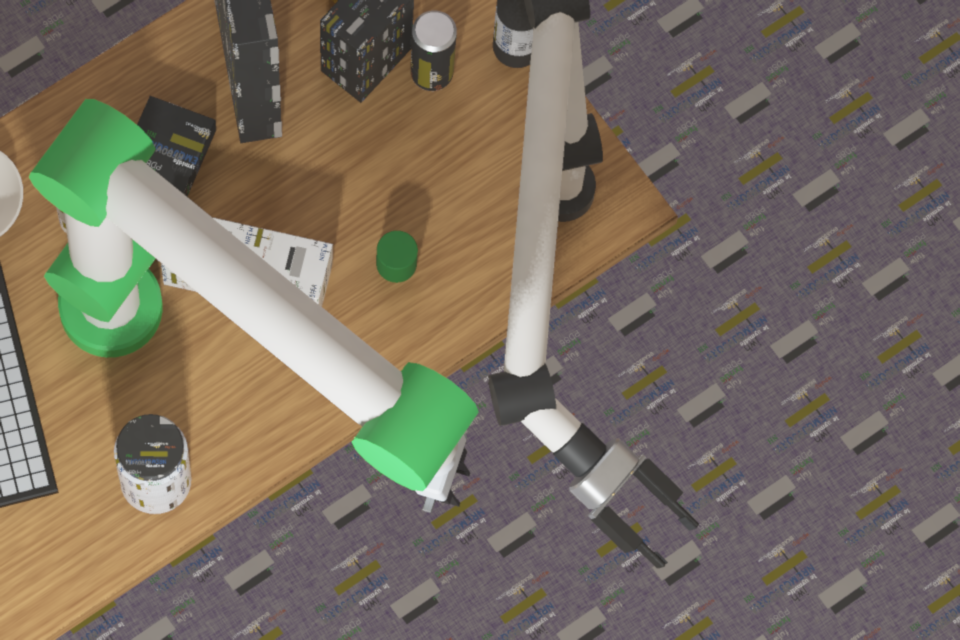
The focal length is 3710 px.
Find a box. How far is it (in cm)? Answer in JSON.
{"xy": [364, 42], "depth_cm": 438.1}
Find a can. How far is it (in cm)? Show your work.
Location: (433, 50)
Opposite edges: (411, 49), (454, 52)
Size in the image = √((454 - 411)² + (52 - 49)²) = 43 px
Real size ≈ 5.2 cm
Depth = focal length × real size / size in the image = 3710 × 5.2 / 43 = 448.7 cm
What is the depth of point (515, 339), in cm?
414.8
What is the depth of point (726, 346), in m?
5.372
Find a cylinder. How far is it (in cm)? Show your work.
Location: (396, 256)
Opposite edges: (397, 230), (397, 282)
Size in the image = 282 - 230 = 52 px
Real size ≈ 6.3 cm
Depth = focal length × real size / size in the image = 3710 × 6.3 / 52 = 449.5 cm
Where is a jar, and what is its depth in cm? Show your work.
Location: (152, 464)
Opposite edges: (117, 470), (188, 456)
Size in the image = √((188 - 117)² + (470 - 456)²) = 72 px
Real size ≈ 8.3 cm
Depth = focal length × real size / size in the image = 3710 × 8.3 / 72 = 427.7 cm
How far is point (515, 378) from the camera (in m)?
4.138
